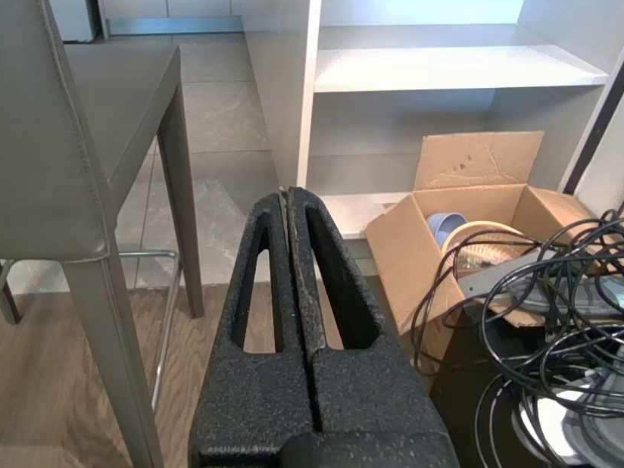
**Camera-to-pixel (x=240, y=79) range? Roughly is fine. Tell me briefly.**
The range from the camera to pixel (x=240, y=79) is 201 cm.

**Work out how far pixel (x=563, y=451) is from the camera's viewpoint. Roughly is fine. Tell me briefly.**
The depth of pixel (x=563, y=451) is 57 cm.

**Please tell me the depth of pixel (x=515, y=329) as seen from the camera. Roughly is fine. Tell me briefly.**
The range from the camera to pixel (x=515, y=329) is 70 cm.

**Need depth of pixel (x=386, y=254) from the camera. Roughly is fine. Tell me briefly.**
From the viewpoint of this photo, pixel (x=386, y=254) is 97 cm away.

**Pixel (x=180, y=294) or pixel (x=398, y=105), which one's closer? Tell me briefly.**
Comparing how far pixel (x=398, y=105) and pixel (x=180, y=294) are from the camera, the nearer is pixel (x=180, y=294).

**Depth estimate for pixel (x=613, y=452), please. Roughly is fine. Tell me briefly.**
The distance from the camera to pixel (x=613, y=452) is 54 cm.

**Now find how far pixel (x=398, y=105) is from pixel (x=240, y=79). Roughly is fine. Tell me briefly.**
The estimated distance from pixel (x=398, y=105) to pixel (x=240, y=79) is 94 cm.

